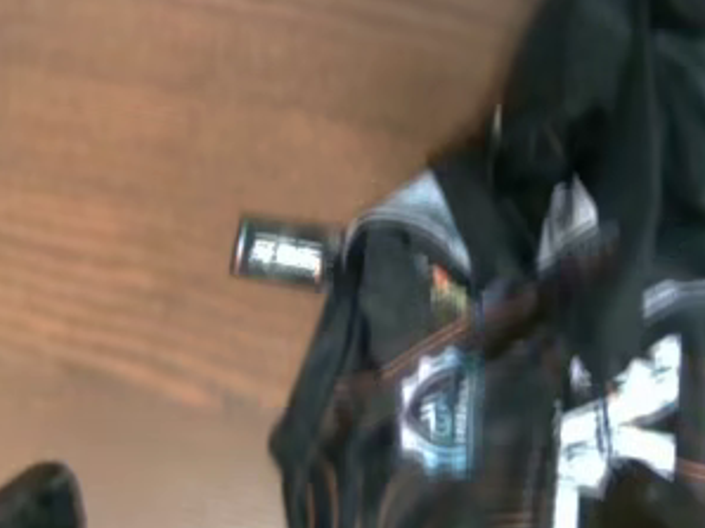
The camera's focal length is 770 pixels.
[request] width of the small tag near (282, 252) in millimeters? Tell me briefly.
[reply] I'd put it at 28 millimeters.
[request] distance from camera to the small tag near (282, 252) in millimeters? Tell me briefly.
[reply] Depth: 365 millimeters.
[request] What is the longest dimension of the small tag near (282, 252) in millimeters? Tell me briefly.
[reply] 48 millimeters or so.
